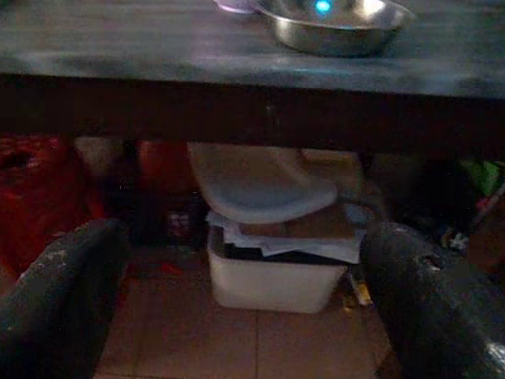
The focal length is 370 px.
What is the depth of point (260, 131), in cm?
34.7
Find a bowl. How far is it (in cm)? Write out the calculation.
Location: (345, 36)
Edges: (272, 28), (401, 28)
Span in pixels = 401 − 272 = 129 px
Real span ≈ 10.7 cm
Depth = focal length × real span / span in pixels = 370 × 10.7 / 129 = 30.7 cm
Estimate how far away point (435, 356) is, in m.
0.068
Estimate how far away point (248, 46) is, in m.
0.332
